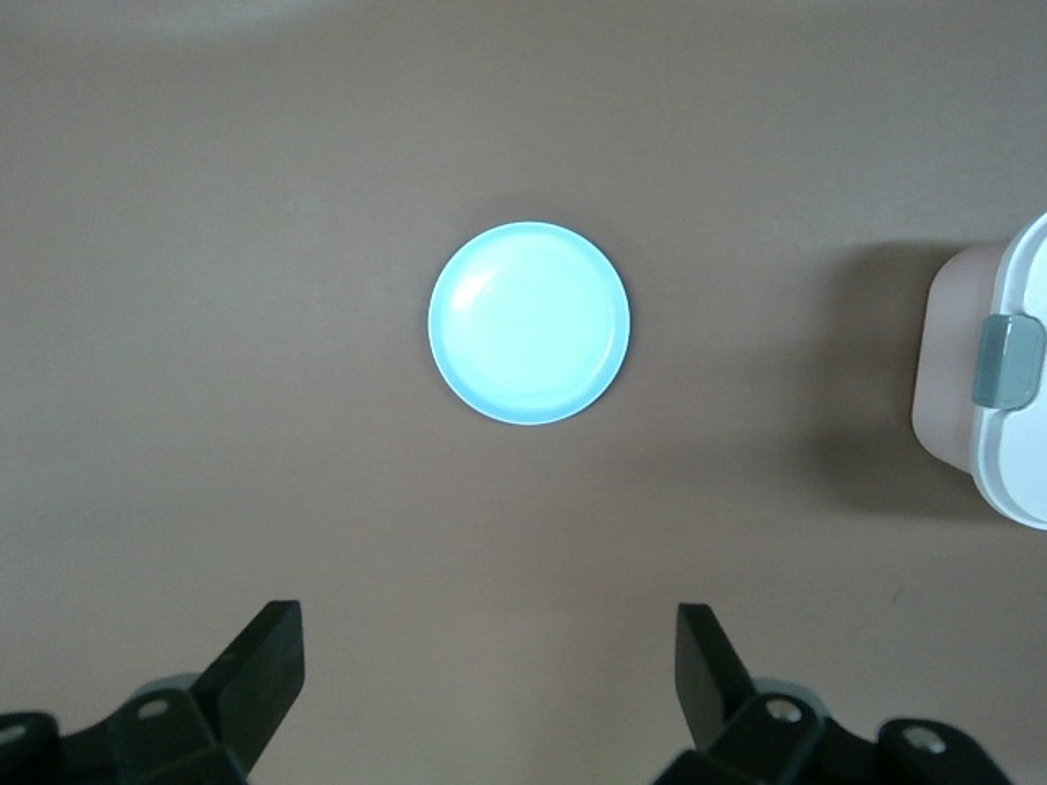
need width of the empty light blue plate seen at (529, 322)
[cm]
About 18.8 cm across.

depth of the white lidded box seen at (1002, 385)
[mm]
433 mm from the camera.

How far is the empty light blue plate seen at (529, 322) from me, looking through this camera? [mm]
Its depth is about 596 mm.

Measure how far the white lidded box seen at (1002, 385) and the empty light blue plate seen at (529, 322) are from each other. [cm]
Approximately 37.0 cm.

